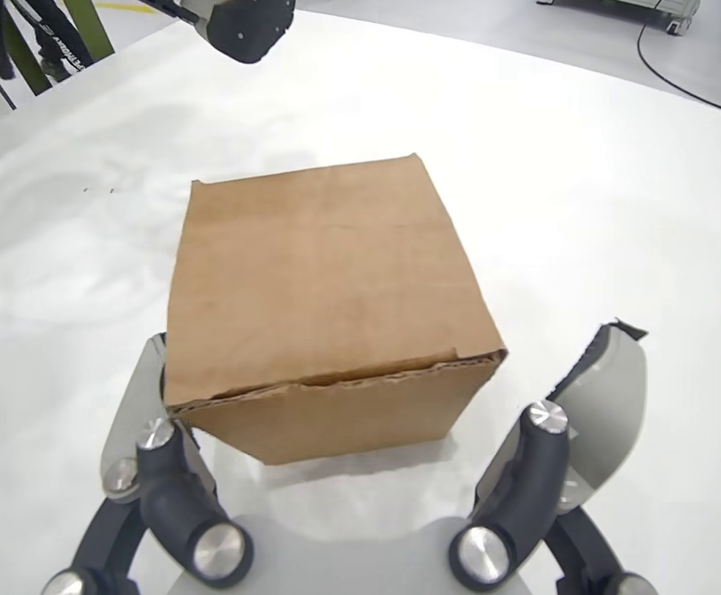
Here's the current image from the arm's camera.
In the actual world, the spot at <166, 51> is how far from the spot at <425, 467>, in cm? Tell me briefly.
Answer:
Somewhere around 49.1 centimeters.
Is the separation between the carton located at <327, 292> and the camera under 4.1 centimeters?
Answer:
No
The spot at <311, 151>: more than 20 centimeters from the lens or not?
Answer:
Yes
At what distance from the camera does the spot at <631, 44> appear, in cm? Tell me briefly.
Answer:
197.2 centimeters, roughly.
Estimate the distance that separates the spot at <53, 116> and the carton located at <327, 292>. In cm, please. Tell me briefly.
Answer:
40.3 centimeters or so.
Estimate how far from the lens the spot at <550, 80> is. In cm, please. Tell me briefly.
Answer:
That's 31.8 centimeters.
